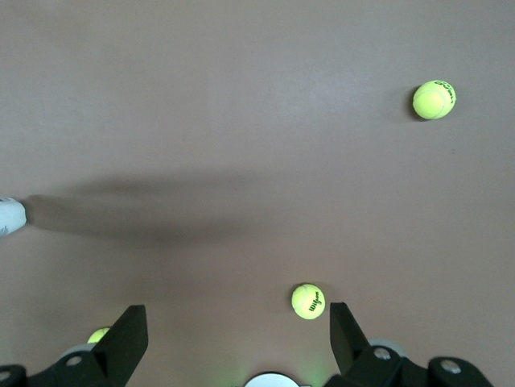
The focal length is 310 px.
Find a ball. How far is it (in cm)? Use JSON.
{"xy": [435, 97], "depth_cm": 52.8}
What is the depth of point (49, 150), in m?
0.63
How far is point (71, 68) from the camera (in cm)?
59.3
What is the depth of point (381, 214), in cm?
63.0
